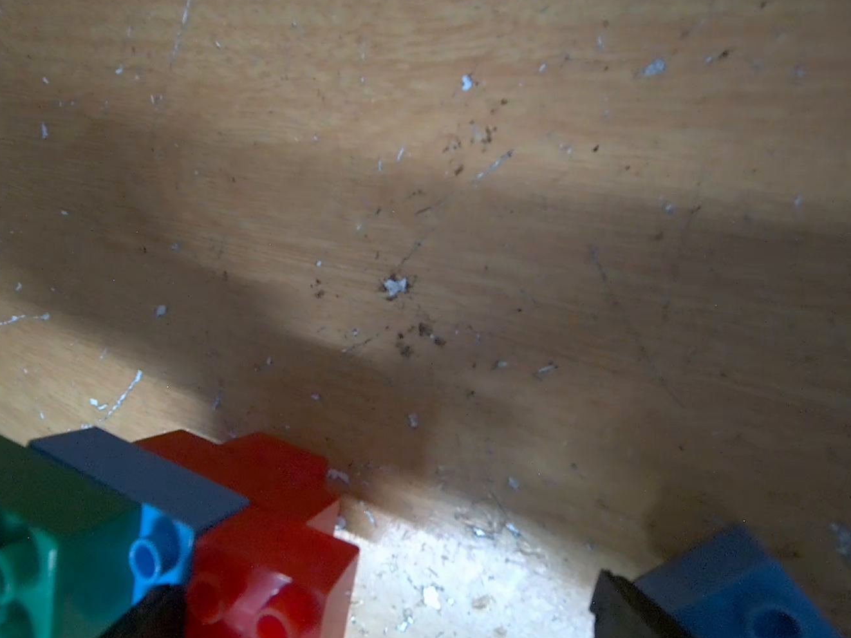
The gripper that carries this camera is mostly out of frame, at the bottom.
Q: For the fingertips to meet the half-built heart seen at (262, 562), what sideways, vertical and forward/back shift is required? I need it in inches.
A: left 0.9 inches / up 0.6 inches / back 0.1 inches
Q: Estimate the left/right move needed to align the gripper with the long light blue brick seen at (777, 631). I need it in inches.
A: right 3.0 inches
